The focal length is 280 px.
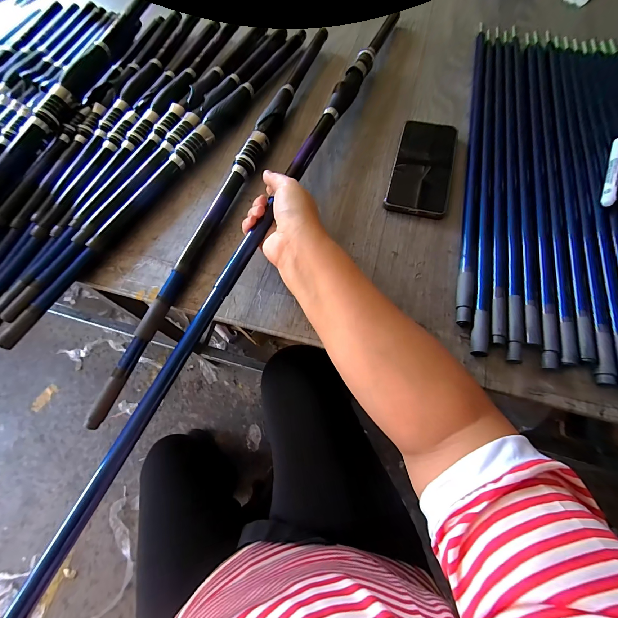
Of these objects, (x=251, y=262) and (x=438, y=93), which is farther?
(x=438, y=93)

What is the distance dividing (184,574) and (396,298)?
55.1cm

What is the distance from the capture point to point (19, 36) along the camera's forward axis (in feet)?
1.76

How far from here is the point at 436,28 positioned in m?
0.52

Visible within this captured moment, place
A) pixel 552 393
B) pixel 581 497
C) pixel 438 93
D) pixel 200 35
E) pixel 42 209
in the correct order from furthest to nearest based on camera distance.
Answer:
pixel 200 35 > pixel 438 93 > pixel 42 209 > pixel 552 393 > pixel 581 497

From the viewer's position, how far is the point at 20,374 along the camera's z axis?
3.744 feet

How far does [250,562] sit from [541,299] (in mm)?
456

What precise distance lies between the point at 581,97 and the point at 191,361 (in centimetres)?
125.1

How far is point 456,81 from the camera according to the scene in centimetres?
45.6

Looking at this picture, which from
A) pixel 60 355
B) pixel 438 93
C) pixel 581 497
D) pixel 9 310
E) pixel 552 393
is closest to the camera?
pixel 581 497

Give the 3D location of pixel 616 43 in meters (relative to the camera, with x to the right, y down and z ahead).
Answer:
(0.517, -0.446, 0.468)

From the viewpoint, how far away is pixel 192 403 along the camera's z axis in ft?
3.45

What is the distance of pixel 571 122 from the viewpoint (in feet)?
1.29

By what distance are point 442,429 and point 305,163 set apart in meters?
0.33

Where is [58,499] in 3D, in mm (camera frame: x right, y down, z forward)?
(-823, 627, 916)

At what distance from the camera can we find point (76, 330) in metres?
1.22

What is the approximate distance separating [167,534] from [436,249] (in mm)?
619

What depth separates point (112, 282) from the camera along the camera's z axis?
0.33 metres

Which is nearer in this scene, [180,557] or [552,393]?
[552,393]

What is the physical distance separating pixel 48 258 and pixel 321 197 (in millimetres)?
338

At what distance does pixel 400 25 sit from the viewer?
1.714 ft

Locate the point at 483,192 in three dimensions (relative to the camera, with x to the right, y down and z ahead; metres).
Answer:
(0.217, -0.145, 0.346)

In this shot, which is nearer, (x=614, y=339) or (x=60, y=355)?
(x=614, y=339)
